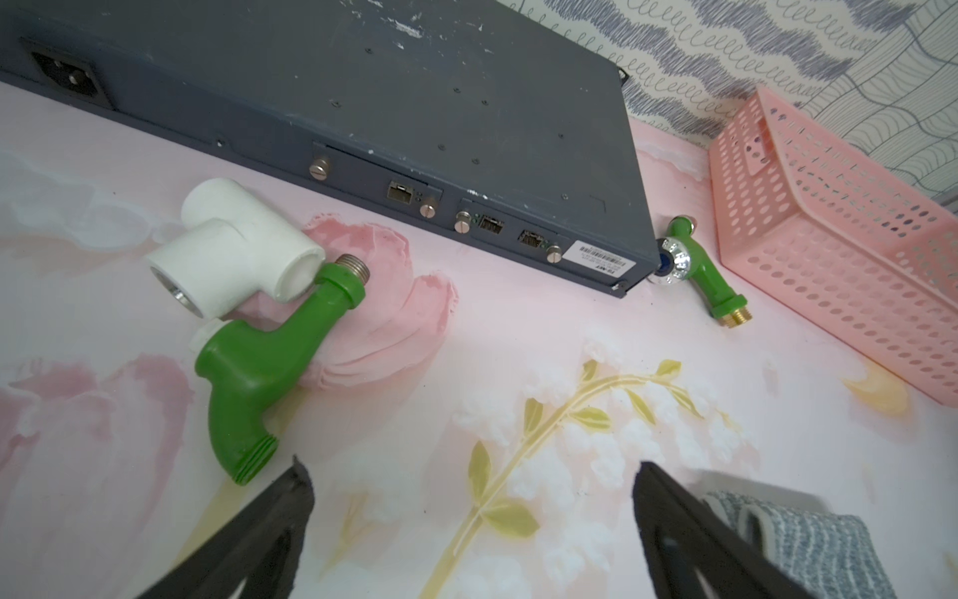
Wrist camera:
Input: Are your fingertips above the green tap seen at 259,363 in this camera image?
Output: No.
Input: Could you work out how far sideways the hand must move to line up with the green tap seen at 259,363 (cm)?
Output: Close to 9.6cm left.
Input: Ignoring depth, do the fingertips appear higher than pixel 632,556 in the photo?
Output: Yes.
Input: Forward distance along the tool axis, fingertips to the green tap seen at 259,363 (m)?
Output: About 0.058m along the axis.
